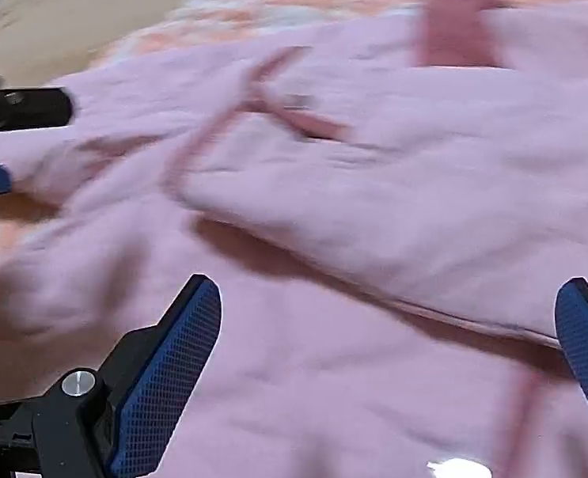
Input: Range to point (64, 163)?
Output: 31.8 cm
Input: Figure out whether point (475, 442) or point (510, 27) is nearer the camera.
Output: point (475, 442)
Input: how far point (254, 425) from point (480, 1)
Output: 33.6 cm
